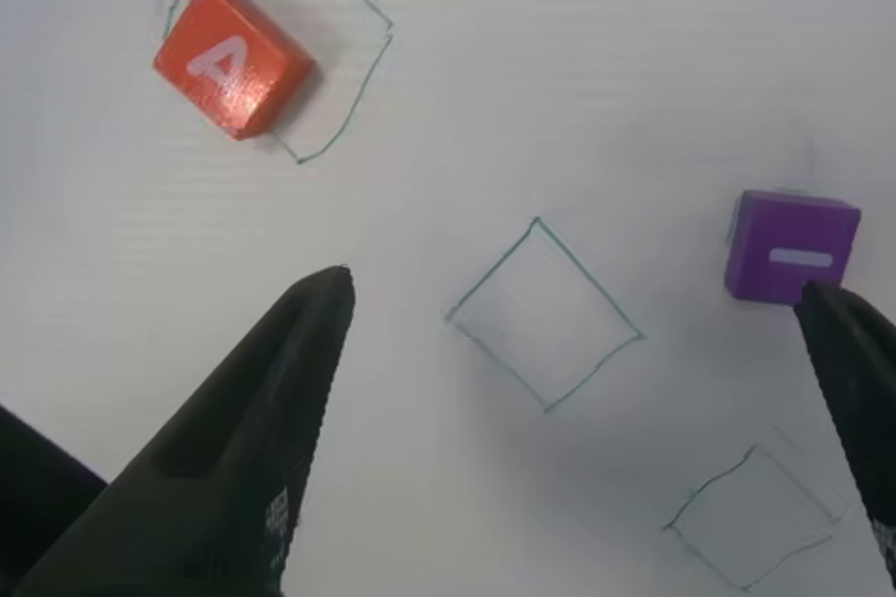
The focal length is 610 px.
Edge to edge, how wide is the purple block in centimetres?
To grasp the purple block, the gripper must open about 3.1 centimetres.
